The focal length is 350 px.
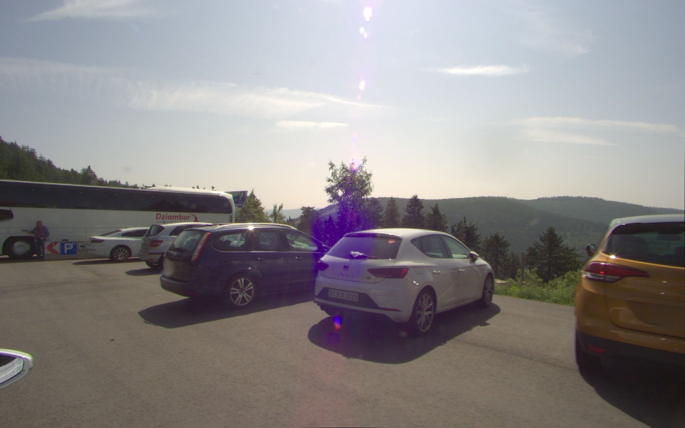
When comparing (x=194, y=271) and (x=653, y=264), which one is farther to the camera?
(x=194, y=271)

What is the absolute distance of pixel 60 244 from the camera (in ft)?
50.9

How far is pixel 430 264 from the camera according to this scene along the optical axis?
5031 mm

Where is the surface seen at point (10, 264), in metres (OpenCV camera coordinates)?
(-12.51, 1.58, 13.18)

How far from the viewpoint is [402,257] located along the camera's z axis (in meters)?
4.71

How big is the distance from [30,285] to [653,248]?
39.1 feet

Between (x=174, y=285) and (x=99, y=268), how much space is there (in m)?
8.27

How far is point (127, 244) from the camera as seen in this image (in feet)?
48.6

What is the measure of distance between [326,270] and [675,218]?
12.9ft

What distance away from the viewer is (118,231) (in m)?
14.8

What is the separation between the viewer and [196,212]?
20.6 m

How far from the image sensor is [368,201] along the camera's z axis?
51.5 feet

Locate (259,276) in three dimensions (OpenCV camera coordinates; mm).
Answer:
(-1555, 1015, 6568)

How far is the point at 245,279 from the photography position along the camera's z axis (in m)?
6.37

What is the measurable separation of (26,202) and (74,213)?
1.75 meters

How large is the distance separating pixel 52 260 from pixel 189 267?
1323 cm

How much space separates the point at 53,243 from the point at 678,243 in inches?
774

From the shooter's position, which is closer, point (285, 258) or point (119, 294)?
point (285, 258)

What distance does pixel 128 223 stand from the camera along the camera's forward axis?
18.2m

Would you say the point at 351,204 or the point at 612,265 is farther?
the point at 351,204

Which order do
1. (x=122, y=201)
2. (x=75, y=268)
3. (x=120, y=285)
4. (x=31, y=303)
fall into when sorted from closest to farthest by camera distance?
(x=31, y=303) < (x=120, y=285) < (x=75, y=268) < (x=122, y=201)

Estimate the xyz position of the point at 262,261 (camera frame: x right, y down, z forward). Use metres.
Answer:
(-1.52, 0.75, 6.61)

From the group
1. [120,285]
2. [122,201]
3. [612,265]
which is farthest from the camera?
[122,201]
